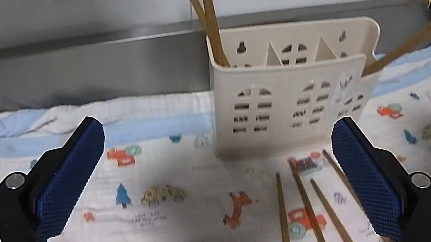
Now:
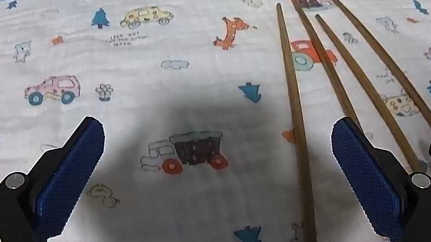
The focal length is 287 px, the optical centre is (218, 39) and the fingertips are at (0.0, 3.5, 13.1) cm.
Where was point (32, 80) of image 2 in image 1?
out of view
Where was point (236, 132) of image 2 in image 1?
out of view
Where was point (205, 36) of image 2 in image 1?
[215, 216]
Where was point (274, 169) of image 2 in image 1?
out of view
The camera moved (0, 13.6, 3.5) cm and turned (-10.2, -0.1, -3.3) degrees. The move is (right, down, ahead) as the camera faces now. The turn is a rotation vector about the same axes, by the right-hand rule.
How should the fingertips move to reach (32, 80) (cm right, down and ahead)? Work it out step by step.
In image 1: out of view, so can't triangulate
Depth ≈ 20.1 cm
Right of the camera ≈ -15.5 cm
Down from the camera ≈ 3.5 cm
From the fingertips = (right, down, depth) - fingertips = (-15.5, 3.5, 20.1) - (0.0, 3.5, 13.1) = (-15.5, 0.0, 7.0) cm
Would the fingertips close on that exact spot? no
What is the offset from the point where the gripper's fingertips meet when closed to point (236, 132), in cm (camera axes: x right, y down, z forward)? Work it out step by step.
In image 1: out of view, so can't triangulate
Depth ≈ 18.3 cm
Right of the camera ≈ 1.2 cm
Down from the camera ≈ 6.2 cm
From the fingertips = (right, down, depth) - fingertips = (1.2, 6.2, 18.3) - (0.0, 3.5, 13.1) = (1.2, 2.7, 5.2) cm
Would the fingertips close on that exact spot? no
